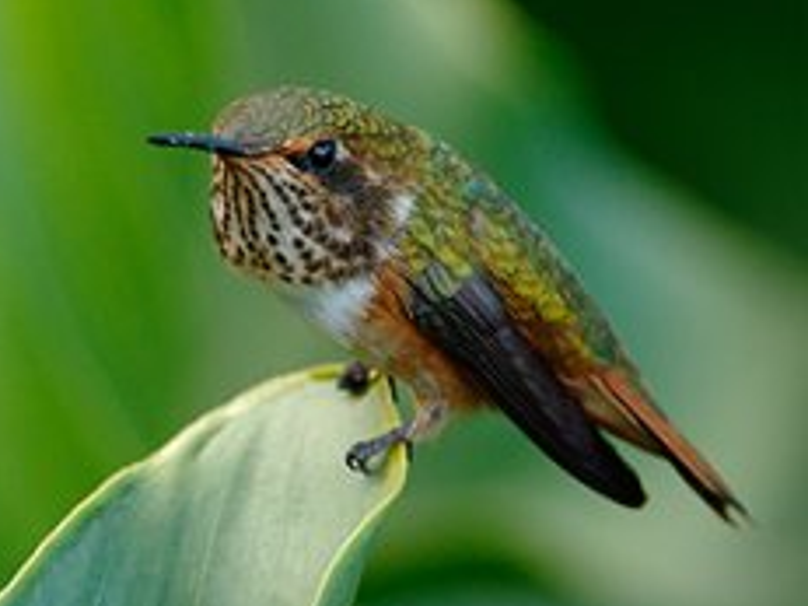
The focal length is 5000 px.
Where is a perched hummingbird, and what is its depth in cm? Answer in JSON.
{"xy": [431, 285], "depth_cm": 48.3}
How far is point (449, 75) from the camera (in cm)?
66.2
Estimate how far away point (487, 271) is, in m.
0.490
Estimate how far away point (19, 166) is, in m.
0.593
